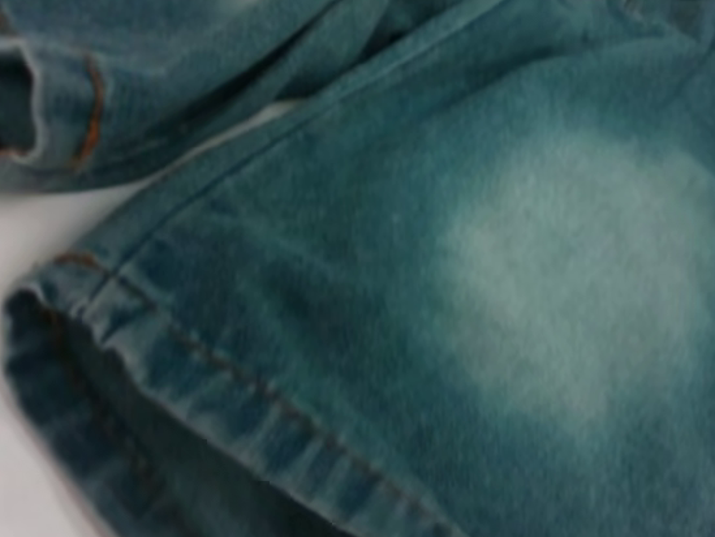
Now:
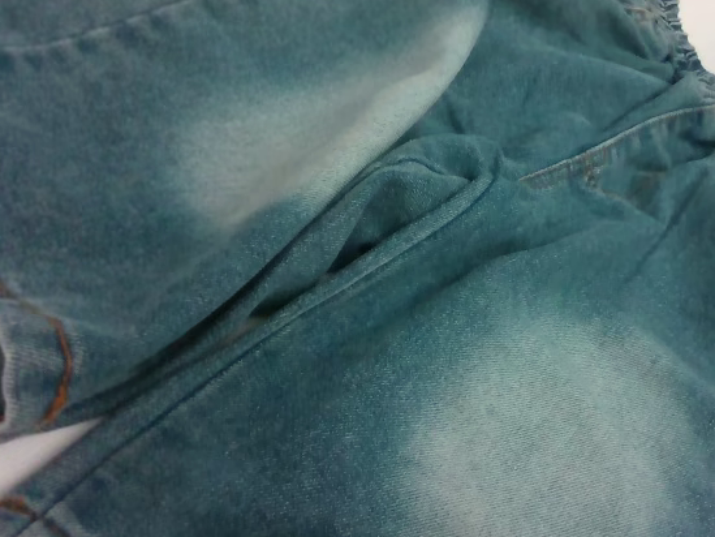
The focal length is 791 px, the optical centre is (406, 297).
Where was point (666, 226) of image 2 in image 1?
[706, 50]
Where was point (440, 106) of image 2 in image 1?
out of view
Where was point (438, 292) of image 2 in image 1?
[473, 91]
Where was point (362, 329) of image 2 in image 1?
[396, 119]
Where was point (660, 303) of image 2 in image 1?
[699, 125]
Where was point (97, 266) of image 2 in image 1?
[115, 35]
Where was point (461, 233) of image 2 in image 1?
[498, 30]
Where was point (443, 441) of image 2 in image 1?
[481, 235]
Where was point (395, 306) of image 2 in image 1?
[429, 100]
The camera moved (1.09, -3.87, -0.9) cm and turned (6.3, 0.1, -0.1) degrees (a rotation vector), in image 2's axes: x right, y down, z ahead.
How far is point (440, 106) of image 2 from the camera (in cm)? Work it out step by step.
Match in image 1: out of view, so can't triangulate
Depth by eye ~ 36.7 cm
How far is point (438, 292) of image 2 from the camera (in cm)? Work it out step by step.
Match in image 1: (473, 91)
Lens distortion: small
Corrected for the turn = (473, 91) rotated by (-6.3, -0.1, 0.1) degrees = (470, 182)
Parallax in y = 182 - 292 = -110 px
Pixels from centre = 182 - 297 = -115 px
Depth = (focal length * move down - pixels from centre * move ahead) / parallax = (791 * (-3.87) - (-115) * (-0.9)) / (-110) = (-3061.17 - 103.5) / (-110) = -3164.67 / (-110) = 28.8 cm
